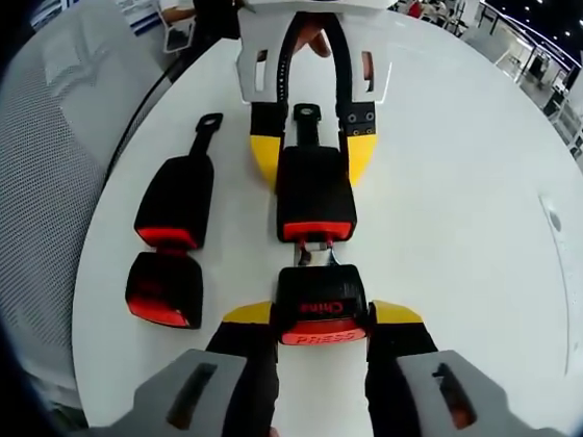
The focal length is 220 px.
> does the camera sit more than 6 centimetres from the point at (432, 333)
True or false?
true
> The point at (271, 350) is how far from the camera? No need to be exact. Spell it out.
eight centimetres
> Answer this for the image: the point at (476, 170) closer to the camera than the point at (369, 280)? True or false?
false
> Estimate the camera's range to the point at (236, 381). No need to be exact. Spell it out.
five centimetres
